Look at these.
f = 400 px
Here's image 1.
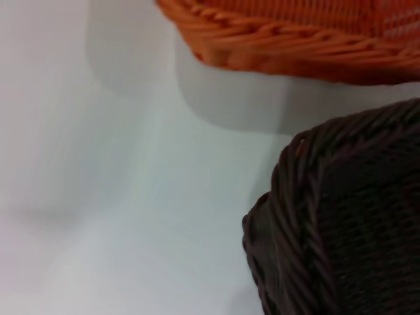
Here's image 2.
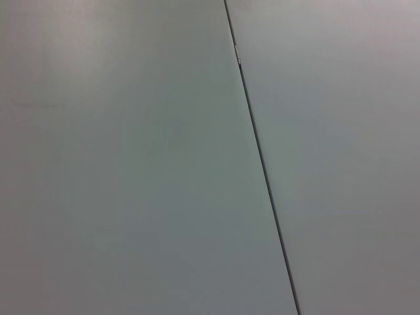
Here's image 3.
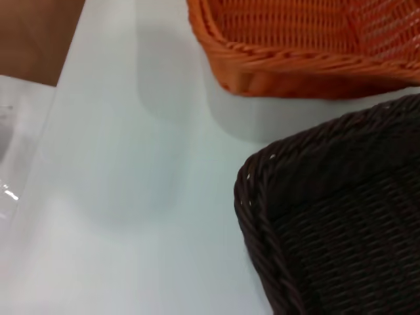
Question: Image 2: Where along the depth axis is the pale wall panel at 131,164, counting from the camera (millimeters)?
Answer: The distance from the camera to the pale wall panel at 131,164 is 488 mm.

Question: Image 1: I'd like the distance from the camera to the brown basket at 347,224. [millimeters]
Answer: Relative to the camera, the brown basket at 347,224 sits at a depth of 273 mm.

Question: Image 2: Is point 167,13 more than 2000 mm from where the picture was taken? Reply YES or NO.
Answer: NO

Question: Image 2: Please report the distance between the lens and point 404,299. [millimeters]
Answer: Looking through the camera, point 404,299 is about 434 mm away.

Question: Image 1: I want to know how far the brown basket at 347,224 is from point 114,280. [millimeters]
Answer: Measured point to point, the brown basket at 347,224 and point 114,280 are 158 mm apart.

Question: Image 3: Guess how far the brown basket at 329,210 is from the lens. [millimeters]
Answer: The brown basket at 329,210 is at a depth of 310 mm.

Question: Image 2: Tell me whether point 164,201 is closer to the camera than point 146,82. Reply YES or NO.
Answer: YES

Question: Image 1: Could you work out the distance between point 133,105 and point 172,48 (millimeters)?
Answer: The distance of point 133,105 from point 172,48 is about 48 mm.

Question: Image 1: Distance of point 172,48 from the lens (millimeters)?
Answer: From the lens, point 172,48 is about 273 mm away.

